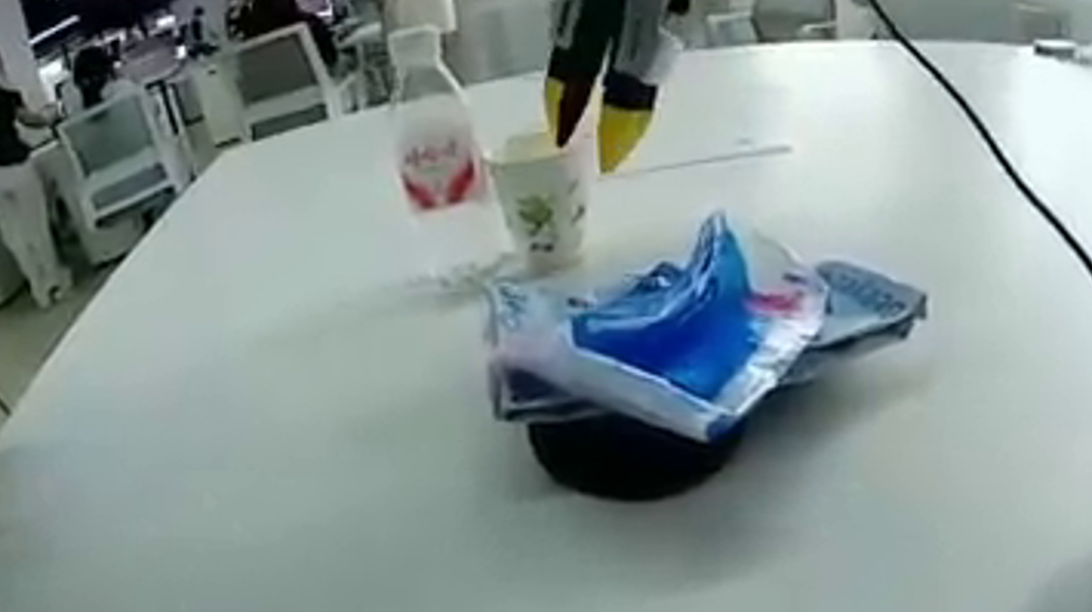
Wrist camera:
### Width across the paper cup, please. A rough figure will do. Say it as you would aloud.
two inches

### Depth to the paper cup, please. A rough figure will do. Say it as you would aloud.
sixteen inches

